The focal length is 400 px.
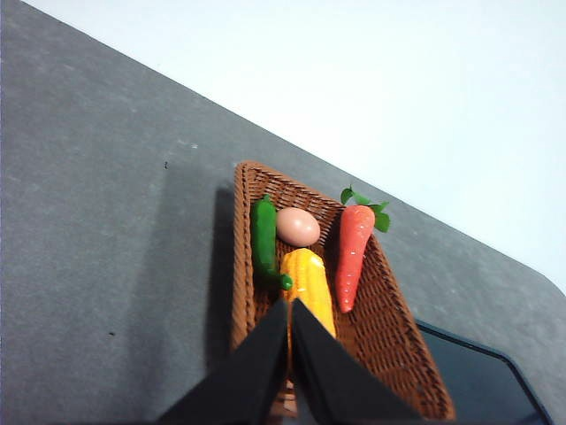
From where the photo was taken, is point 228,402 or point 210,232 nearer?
point 228,402

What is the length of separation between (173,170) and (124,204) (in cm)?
11.1

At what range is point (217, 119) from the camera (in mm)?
700

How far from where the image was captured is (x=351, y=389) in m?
0.074

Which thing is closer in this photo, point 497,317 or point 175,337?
point 175,337

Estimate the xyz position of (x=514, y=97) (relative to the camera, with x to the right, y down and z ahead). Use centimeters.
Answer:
(45.4, -23.3, 81.7)

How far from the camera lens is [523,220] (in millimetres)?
1015

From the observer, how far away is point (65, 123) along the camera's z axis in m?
0.450

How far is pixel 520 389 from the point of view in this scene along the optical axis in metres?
0.551

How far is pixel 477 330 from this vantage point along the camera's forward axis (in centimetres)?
62.4

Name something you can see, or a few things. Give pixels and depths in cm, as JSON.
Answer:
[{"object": "green vegetable", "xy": [263, 234], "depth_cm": 42.0}]

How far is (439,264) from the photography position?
75.3cm

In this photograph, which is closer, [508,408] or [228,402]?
[228,402]

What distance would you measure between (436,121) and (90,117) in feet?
2.123

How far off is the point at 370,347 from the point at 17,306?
0.996ft

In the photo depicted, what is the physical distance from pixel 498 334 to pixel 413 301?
192mm

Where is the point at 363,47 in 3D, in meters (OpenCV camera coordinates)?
(0.134, -0.299, 0.729)

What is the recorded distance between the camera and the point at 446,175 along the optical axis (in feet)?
3.004
